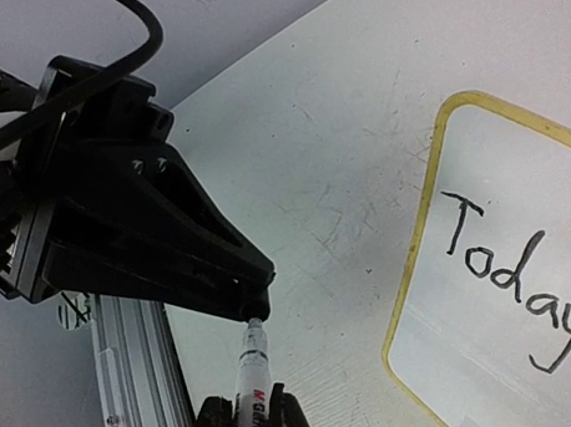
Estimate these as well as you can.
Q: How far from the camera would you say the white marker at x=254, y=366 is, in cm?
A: Roughly 11.4 cm
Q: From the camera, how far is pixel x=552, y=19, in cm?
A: Roughly 41.0 cm
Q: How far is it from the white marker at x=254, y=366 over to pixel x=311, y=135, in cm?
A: Roughly 39.6 cm
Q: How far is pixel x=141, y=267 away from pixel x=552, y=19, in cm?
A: Roughly 52.0 cm
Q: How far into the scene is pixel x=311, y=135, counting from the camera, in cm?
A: Roughly 48.6 cm
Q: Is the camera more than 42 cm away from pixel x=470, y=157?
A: No
